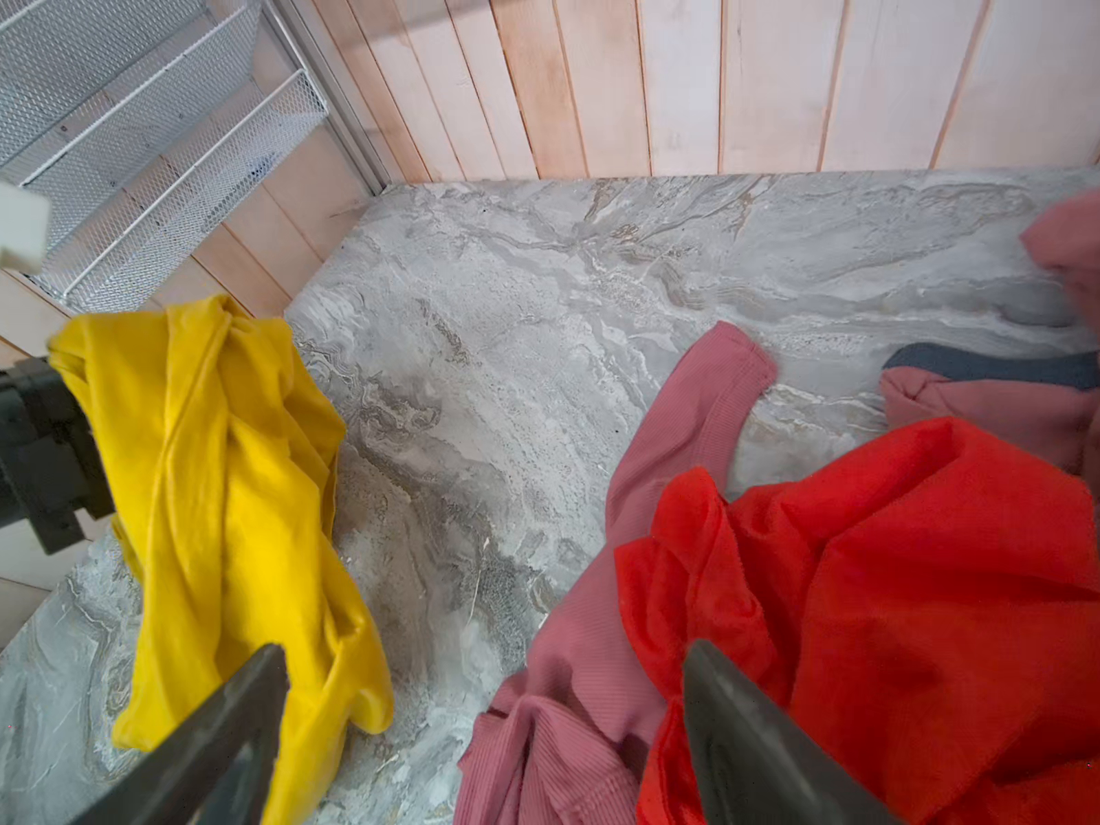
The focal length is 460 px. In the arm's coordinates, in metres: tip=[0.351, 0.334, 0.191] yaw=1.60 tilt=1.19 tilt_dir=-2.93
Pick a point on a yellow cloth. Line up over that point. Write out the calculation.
Yellow cloth: at (218, 431)
Going straight down, the gripper lands at: (604, 730)
Offset right in the picture ≈ -0.138 m
Offset up in the picture ≈ 0.106 m
Picture right, in the arm's axes = (cos(yaw), sin(yaw)) = (cos(1.60), sin(1.60)) = (-0.029, 1.000)
Picture up, in the arm's axes = (-sin(yaw), cos(yaw)) = (-1.000, -0.029)
Move = offset right × picture right + offset up × picture up = -0.138 × (-0.029, 1.000) + 0.106 × (-1.000, -0.029) = (-0.102, -0.141) m
Target = tip + move = (0.351, 0.334) + (-0.102, -0.141) = (0.249, 0.193) m
Distance to move = √((-0.102)² + (-0.141)²) = 0.174 m
Lined up to begin with (within 0.02 m)? 0.174 ≥ 0.02, so no
